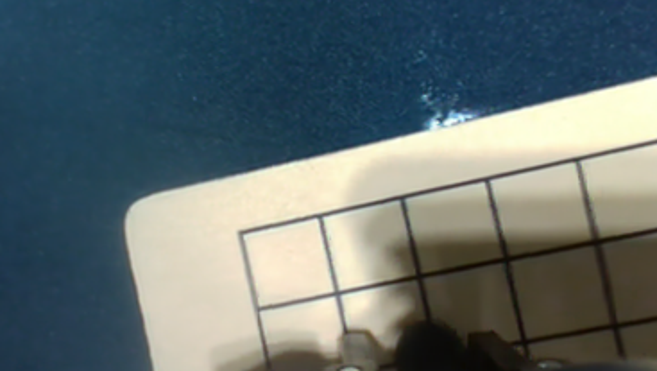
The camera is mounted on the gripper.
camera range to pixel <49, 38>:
24 centimeters
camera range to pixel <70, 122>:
24 centimeters
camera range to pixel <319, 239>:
23 centimeters
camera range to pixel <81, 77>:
24 centimeters
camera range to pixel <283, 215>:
23 centimeters
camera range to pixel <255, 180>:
23 centimeters
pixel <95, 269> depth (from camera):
24 centimeters
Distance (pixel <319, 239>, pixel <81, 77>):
9 centimeters
